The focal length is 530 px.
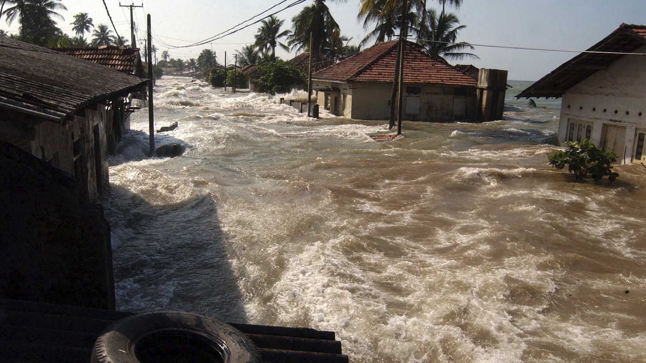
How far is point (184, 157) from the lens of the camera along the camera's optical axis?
19.6 meters

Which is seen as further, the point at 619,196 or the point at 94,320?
the point at 619,196

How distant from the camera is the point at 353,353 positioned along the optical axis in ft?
21.3

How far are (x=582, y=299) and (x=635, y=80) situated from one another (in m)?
11.7

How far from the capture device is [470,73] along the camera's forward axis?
4562 cm

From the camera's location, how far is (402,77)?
24.9 m

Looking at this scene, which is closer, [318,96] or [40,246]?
[40,246]

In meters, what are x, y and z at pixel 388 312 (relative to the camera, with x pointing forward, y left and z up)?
(7.52, -0.93, -1.86)

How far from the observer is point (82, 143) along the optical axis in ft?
35.2

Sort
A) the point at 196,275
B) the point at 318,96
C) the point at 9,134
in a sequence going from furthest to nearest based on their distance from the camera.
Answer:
the point at 318,96, the point at 196,275, the point at 9,134

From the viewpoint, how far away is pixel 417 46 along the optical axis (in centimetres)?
4216

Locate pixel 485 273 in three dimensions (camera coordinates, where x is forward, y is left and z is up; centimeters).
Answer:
(879, -270, -153)

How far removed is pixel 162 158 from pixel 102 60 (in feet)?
16.6

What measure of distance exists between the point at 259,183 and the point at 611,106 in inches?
477

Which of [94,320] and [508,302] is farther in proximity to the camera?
[508,302]

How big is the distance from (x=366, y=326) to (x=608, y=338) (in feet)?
10.3

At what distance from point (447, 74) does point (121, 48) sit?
65.7 feet

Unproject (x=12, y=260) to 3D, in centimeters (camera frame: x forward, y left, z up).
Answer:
(500, 293, -75)

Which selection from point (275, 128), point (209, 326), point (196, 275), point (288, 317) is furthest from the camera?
point (275, 128)

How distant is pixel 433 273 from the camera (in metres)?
8.82

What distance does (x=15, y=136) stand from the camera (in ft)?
16.2

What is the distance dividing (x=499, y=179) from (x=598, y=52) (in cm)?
432

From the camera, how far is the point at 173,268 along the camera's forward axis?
361 inches
